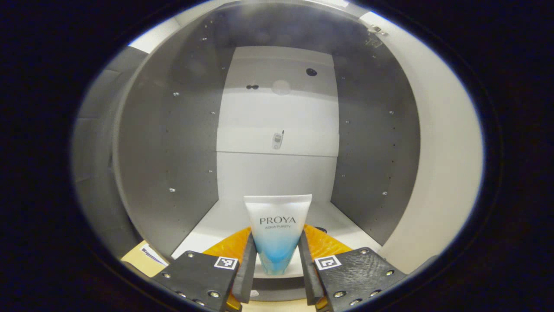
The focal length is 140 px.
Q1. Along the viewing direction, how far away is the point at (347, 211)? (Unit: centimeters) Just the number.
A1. 32.0

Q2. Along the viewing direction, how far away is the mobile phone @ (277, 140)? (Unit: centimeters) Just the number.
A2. 39.5

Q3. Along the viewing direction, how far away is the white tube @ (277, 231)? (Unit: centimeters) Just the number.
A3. 9.8

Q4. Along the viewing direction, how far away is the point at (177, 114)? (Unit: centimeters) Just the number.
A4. 17.2

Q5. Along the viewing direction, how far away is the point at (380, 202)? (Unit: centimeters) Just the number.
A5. 20.3

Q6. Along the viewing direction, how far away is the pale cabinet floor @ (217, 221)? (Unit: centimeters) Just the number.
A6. 28.0

